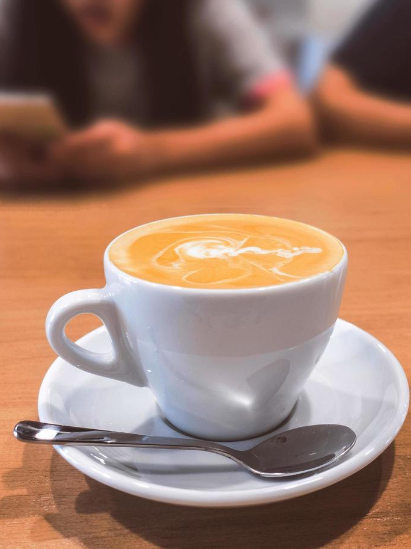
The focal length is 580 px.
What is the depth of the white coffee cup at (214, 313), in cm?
32.2
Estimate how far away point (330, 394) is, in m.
0.34
